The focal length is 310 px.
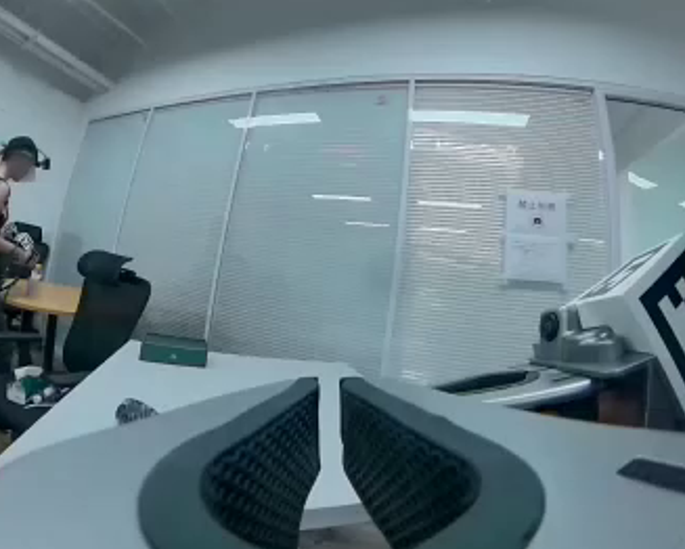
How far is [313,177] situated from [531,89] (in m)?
1.369

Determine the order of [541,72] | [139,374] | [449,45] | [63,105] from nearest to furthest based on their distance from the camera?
[139,374] → [541,72] → [449,45] → [63,105]

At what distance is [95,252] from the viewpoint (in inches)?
50.78

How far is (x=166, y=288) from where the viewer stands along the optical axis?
197.9 centimetres

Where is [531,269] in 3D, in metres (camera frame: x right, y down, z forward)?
(0.909, -0.005, 1.419)

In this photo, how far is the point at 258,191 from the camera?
1.850m

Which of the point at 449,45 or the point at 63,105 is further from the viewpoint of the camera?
the point at 63,105

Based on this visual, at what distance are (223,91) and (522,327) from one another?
2.442m

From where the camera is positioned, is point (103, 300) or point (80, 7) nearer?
point (103, 300)

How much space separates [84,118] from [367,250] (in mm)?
3391

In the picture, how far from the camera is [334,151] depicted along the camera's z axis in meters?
1.740

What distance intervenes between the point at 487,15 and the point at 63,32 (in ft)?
13.047

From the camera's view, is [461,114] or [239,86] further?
[239,86]

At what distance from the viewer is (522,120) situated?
1.463m

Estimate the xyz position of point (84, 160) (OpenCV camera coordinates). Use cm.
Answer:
(-257.0, -106.2, 244.1)

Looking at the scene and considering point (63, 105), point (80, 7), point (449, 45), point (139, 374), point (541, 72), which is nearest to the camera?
point (139, 374)

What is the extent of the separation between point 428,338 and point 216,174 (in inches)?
65.04

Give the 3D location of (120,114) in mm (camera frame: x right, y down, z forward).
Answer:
(-2108, -1462, 2334)

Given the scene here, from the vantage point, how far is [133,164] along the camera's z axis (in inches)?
86.86

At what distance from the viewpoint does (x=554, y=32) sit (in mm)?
1421

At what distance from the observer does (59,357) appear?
2.200 m

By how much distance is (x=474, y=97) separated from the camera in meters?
1.540

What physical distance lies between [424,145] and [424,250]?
580 mm
